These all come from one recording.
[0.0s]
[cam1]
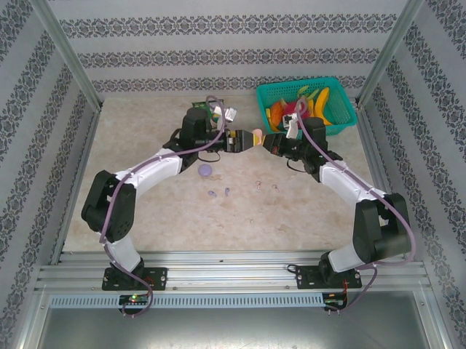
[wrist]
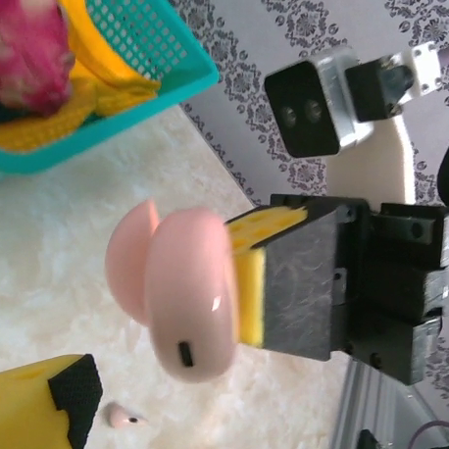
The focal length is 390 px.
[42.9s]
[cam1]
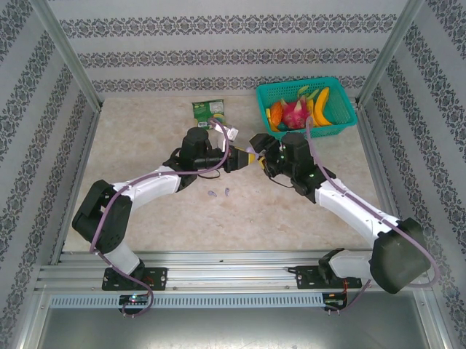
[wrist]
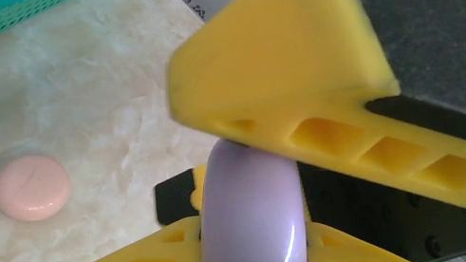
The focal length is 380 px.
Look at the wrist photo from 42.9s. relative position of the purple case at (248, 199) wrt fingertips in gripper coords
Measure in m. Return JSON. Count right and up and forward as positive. {"right_m": -0.001, "up_m": 0.027, "forward_m": -0.016}
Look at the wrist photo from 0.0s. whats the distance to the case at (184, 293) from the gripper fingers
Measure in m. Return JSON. {"value_m": 0.031}
